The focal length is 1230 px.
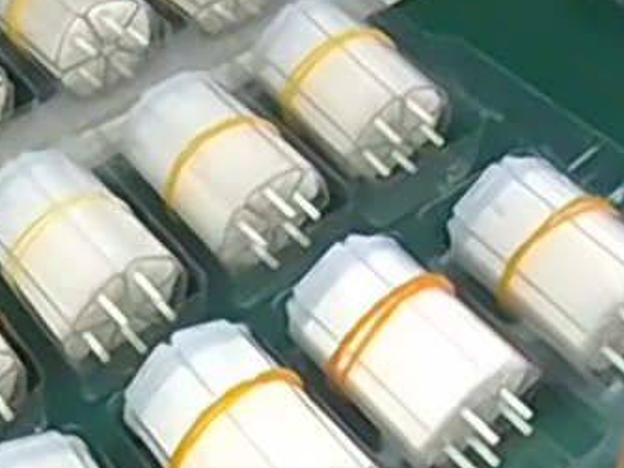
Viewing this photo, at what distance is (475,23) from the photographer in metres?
0.465

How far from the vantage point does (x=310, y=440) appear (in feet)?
0.976

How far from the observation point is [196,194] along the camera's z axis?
0.354 m

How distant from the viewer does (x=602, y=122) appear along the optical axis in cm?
44.4

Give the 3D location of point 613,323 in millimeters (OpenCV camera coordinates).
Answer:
(77, 23, 324)

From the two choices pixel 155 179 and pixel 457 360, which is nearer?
pixel 457 360

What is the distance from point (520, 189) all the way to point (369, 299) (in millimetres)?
57

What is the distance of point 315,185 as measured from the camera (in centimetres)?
36.3

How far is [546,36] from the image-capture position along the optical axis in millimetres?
456

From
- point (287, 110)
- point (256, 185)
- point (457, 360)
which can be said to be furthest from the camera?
point (287, 110)

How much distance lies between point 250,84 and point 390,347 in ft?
0.401

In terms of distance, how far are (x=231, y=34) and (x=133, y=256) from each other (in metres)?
0.125

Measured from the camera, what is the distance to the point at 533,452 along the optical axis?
331 mm

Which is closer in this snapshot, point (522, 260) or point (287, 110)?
point (522, 260)

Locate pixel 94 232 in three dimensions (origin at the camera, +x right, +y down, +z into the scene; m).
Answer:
(-0.061, 0.000, 0.340)

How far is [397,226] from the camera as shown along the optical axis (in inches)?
15.00

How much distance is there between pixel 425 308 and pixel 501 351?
2.3 cm

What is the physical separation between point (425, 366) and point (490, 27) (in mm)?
192

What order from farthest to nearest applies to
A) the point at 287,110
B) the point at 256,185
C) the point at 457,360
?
the point at 287,110
the point at 256,185
the point at 457,360

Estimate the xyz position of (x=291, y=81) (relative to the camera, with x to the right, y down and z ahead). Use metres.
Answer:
(-0.007, -0.048, 0.387)

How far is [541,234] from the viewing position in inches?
13.11

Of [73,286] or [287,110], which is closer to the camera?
[73,286]

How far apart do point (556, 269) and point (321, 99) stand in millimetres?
94
